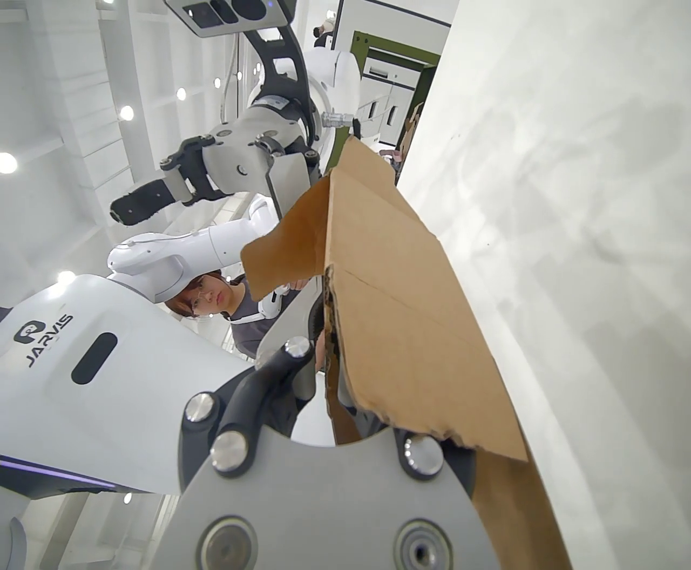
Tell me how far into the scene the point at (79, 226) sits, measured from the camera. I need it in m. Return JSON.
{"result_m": 3.819}
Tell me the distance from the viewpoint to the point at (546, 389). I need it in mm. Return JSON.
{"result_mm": 188}
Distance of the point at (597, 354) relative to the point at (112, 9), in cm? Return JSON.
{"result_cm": 617.9}
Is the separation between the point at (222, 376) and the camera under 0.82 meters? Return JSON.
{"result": true}
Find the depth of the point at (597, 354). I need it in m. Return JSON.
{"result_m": 0.155}
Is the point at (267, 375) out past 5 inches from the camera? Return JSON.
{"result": false}
